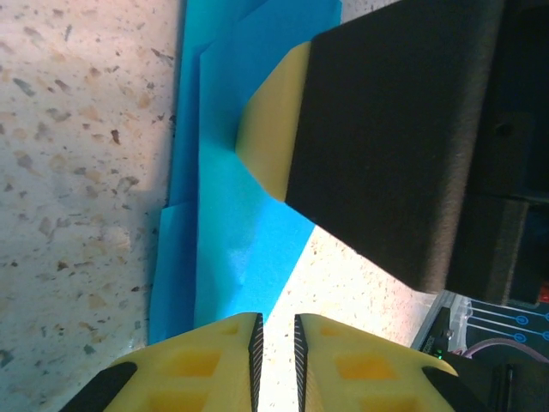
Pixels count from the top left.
deeper of the surface at <531, 72> and the surface at <171, 217>	surface at <171, 217>
range to the surface at <97, 82> (inches)	3.0
distance from camera to the surface at <400, 335> (inches)	11.7
true distance the surface at <97, 82> to the surface at <186, 131> (inches)	1.0
farther one between the surface at <27, 262> and the surface at <186, 131>	surface at <186, 131>
distance camera to the surface at <504, 391> (inches)	12.3
